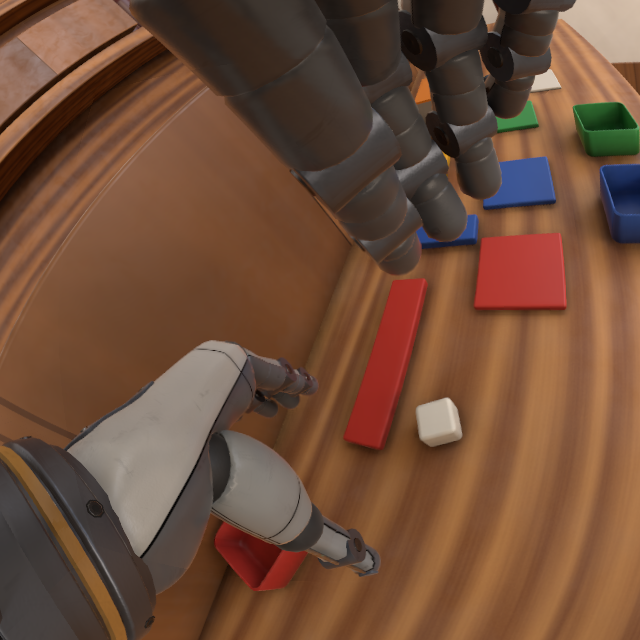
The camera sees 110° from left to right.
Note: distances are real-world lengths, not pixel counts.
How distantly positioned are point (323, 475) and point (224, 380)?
225 mm

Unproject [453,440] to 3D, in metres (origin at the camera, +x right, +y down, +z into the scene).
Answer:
(0.106, 0.096, 0.238)

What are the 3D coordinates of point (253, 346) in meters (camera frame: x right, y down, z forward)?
(-0.065, 0.026, 0.323)

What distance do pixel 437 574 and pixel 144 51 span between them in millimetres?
1236

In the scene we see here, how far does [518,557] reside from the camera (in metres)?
0.164

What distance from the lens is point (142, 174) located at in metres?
0.227

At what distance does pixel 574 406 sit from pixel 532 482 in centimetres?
6.6

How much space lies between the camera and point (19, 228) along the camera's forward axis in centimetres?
57.6

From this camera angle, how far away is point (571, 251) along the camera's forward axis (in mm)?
256

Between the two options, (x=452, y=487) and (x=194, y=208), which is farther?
(x=194, y=208)

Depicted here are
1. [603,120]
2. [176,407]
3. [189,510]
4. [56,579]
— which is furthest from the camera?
[603,120]

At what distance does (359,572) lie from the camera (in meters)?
0.129

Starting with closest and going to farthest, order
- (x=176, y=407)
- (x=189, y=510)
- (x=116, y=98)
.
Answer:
(x=189, y=510) → (x=176, y=407) → (x=116, y=98)

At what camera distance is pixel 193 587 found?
0.249m

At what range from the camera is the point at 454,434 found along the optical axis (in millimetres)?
226

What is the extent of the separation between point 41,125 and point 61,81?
11.3cm

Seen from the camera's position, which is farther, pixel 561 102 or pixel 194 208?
pixel 561 102

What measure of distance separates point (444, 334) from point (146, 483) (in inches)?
11.32

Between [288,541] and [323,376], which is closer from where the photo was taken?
[288,541]

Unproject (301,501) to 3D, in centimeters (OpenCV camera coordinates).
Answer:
(-0.6, 6.1, 10.1)

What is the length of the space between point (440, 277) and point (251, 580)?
355 mm

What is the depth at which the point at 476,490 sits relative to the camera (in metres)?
0.211

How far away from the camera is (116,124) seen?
0.746m
